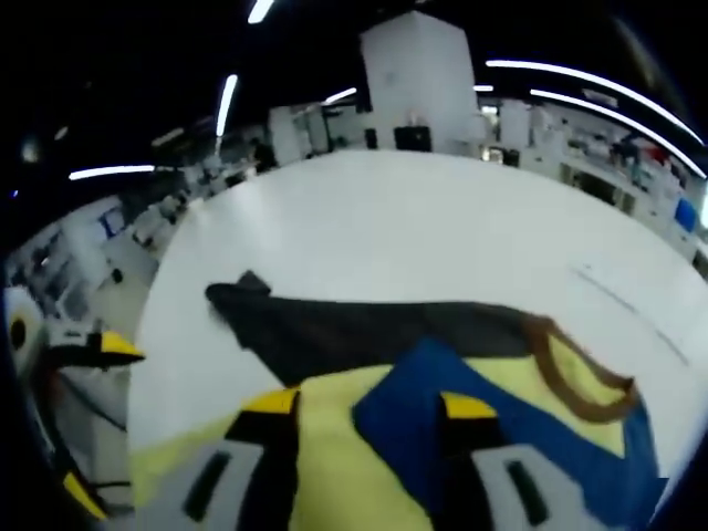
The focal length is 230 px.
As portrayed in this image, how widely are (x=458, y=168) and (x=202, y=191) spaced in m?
5.057

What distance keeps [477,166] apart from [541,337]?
78.2cm

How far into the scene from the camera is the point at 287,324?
21.6 centimetres

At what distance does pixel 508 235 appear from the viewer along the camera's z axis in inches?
11.97

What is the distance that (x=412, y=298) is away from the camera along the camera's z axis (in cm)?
23.0

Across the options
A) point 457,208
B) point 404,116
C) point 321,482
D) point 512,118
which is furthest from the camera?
point 404,116

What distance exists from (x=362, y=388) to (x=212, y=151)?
5.568 m

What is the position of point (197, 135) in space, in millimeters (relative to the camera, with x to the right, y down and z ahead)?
(-3512, -3195, 3157)

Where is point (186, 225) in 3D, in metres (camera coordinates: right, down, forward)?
(-0.726, -0.252, 0.722)

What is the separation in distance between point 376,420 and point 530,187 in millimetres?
705

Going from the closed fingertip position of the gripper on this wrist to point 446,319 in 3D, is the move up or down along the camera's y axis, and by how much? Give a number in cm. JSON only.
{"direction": "up", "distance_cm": 2.6}

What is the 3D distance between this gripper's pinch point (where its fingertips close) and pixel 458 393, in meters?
0.061

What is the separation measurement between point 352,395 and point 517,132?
2.428m

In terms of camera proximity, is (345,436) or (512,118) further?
(512,118)

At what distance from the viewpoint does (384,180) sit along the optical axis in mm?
608

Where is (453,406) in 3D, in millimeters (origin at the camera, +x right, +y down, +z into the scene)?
(41, 55, 91)

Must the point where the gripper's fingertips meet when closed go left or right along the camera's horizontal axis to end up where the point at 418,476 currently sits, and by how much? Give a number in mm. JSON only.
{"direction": "right", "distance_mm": 21}

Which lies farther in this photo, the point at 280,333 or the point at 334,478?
the point at 280,333

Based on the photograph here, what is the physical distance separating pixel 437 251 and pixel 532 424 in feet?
0.761

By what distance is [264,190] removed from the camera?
0.806m

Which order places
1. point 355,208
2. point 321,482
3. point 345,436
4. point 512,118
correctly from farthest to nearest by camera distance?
point 512,118
point 355,208
point 345,436
point 321,482

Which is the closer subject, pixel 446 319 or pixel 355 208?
pixel 446 319

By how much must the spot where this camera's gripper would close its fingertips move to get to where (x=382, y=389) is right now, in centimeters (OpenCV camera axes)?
(0.2, 1.9, 2.8)

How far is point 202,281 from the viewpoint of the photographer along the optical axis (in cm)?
32.7

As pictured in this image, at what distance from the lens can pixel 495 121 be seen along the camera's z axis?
1633 mm

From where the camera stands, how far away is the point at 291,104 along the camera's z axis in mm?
3954

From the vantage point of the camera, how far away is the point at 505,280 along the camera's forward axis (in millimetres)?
230
